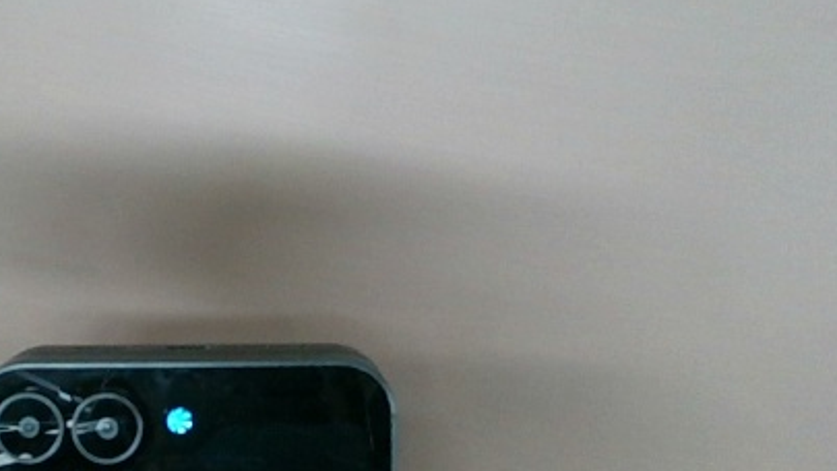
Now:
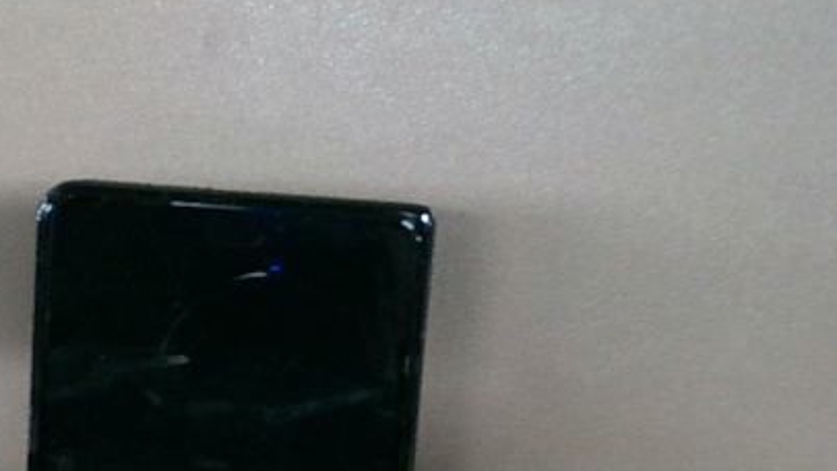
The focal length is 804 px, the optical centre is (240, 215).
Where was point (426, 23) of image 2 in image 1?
out of view
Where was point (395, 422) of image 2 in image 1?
moved
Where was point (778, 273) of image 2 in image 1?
out of view
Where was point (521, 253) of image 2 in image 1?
out of view
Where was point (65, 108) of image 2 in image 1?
out of view
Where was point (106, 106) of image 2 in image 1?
out of view
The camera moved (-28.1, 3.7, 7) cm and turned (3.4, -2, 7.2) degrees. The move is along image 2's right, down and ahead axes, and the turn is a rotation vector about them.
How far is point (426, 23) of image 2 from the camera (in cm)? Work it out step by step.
Same point in image 1: out of view, so can't triangulate
Depth ~ 14.5 cm
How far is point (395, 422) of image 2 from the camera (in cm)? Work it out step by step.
Same point in image 1: it moved, so can't triangulate
Depth ~ 14.1 cm
